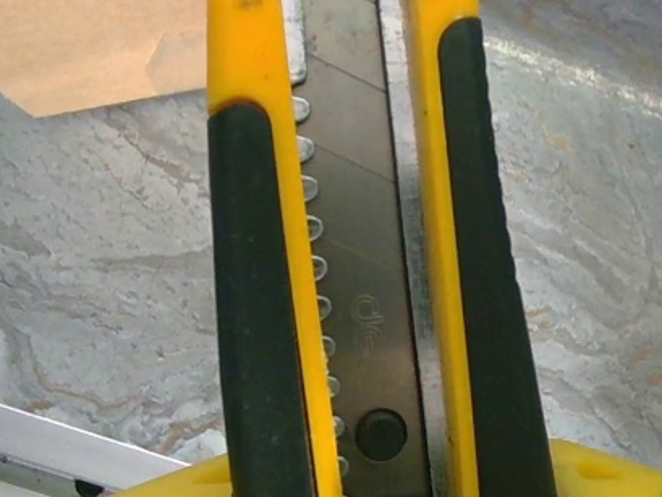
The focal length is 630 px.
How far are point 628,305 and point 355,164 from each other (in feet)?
0.586

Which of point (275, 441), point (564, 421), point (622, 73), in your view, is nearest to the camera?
point (275, 441)

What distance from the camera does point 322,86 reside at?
3.08 inches

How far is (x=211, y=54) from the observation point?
6.8 centimetres

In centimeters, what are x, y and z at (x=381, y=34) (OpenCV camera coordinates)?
(0.6, -2.7, 7.8)

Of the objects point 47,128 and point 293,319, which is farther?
point 47,128

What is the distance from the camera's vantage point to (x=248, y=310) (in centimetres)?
6.5

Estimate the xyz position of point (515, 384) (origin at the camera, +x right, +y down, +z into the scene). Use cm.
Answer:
(1.9, 1.4, 6.5)

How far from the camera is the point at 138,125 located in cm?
23.6

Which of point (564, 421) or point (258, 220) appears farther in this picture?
point (564, 421)

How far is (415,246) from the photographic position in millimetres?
78

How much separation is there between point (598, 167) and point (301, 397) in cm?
19.9

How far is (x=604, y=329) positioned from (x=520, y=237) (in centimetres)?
4.5

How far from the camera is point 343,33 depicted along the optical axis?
3.08 inches

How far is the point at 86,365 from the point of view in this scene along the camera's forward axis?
22.3 cm

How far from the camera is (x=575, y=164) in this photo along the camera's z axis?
229 mm

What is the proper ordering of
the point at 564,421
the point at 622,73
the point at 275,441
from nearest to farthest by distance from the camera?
the point at 275,441
the point at 564,421
the point at 622,73

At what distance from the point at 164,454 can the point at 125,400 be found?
0.022 metres

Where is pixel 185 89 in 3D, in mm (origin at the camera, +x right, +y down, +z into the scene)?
(-52, -57, 234)

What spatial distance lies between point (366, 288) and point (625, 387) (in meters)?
0.175

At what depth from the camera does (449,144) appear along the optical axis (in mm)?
67
